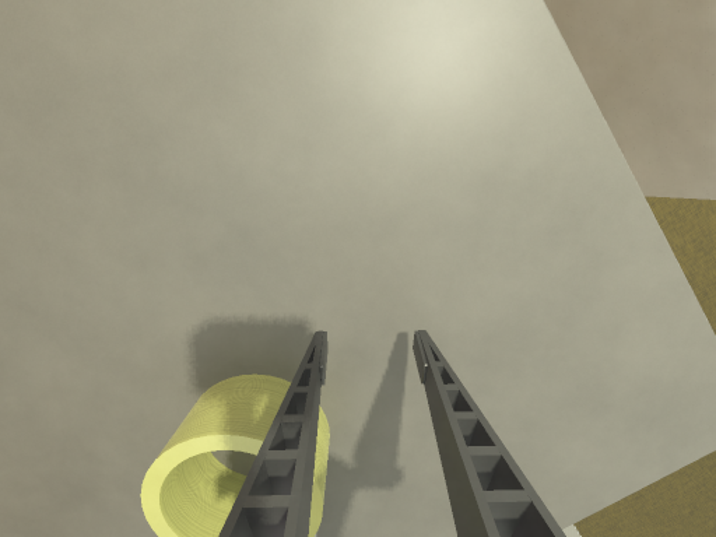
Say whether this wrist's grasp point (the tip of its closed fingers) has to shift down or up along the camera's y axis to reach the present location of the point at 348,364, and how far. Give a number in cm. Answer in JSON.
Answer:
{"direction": "down", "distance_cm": 2.2}

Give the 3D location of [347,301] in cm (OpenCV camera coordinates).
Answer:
(-0.6, 1.9, 18.0)

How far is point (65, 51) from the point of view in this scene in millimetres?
144

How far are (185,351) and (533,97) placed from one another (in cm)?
24.0

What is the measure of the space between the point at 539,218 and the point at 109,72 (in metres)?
0.231

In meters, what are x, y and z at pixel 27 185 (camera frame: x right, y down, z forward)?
(-0.174, -0.044, 0.160)

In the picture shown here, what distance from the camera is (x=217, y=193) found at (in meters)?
0.163

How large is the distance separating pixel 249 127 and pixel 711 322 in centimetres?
184.3

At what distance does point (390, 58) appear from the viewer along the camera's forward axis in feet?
0.480

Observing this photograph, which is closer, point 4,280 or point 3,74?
point 3,74

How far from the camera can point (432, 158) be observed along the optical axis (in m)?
0.159

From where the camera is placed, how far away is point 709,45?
0.302 meters

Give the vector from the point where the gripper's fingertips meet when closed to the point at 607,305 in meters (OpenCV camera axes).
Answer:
(0.143, -0.016, 0.018)

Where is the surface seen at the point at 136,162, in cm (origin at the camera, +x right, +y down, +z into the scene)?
(-11.5, -5.5, 15.8)

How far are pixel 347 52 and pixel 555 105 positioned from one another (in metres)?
0.107

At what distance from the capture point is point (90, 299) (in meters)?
0.178

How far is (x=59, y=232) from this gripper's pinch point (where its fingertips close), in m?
0.180

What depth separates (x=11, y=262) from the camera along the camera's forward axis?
17.1 cm

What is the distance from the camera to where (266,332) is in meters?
0.185

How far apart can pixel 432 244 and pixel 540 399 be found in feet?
0.429

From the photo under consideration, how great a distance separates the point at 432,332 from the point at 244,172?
14.1 cm

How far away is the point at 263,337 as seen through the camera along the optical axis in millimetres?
186

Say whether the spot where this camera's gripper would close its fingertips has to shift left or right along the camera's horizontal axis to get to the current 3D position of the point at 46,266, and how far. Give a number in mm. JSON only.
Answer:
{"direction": "left", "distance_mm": 183}

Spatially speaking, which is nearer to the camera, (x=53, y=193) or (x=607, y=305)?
(x=53, y=193)
